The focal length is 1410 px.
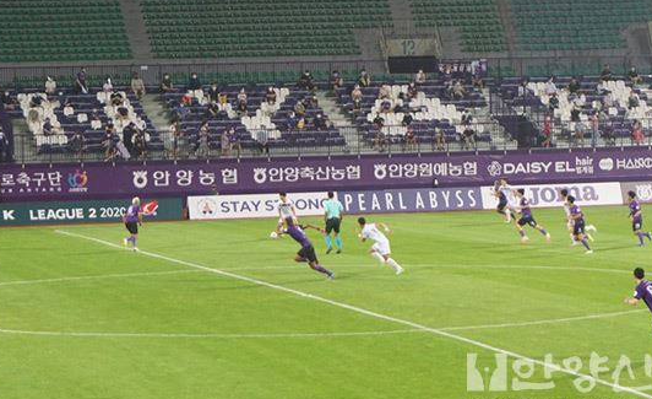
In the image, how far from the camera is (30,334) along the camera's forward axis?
29.1m

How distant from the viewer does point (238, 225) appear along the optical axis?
60122 millimetres

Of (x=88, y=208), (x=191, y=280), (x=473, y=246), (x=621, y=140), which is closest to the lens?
(x=191, y=280)

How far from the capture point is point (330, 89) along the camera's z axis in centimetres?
7979

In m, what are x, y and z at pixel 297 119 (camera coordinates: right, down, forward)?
(-1.51, -4.17, 73.81)

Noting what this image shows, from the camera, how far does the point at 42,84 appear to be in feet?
253

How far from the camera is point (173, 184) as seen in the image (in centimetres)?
6642

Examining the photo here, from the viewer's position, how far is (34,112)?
2776 inches

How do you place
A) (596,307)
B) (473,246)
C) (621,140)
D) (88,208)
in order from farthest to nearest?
(621,140)
(88,208)
(473,246)
(596,307)

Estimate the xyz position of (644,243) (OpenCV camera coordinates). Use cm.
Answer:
(1070, 148, 4735)

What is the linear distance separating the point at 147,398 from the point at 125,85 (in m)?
56.2

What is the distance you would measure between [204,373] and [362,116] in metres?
52.4

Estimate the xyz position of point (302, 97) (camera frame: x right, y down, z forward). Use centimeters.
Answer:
(-131, -559, 7749)

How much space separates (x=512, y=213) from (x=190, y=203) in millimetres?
16041

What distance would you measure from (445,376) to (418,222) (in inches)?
1418

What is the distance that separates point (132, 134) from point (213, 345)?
4179 cm

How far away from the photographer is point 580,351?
84.3 feet

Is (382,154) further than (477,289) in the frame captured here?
Yes

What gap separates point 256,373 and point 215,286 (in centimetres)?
1313

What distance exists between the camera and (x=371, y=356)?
25.7 meters

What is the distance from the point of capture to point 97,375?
79.7ft

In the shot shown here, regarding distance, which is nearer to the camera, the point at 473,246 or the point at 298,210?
the point at 473,246

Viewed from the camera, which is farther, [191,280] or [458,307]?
[191,280]
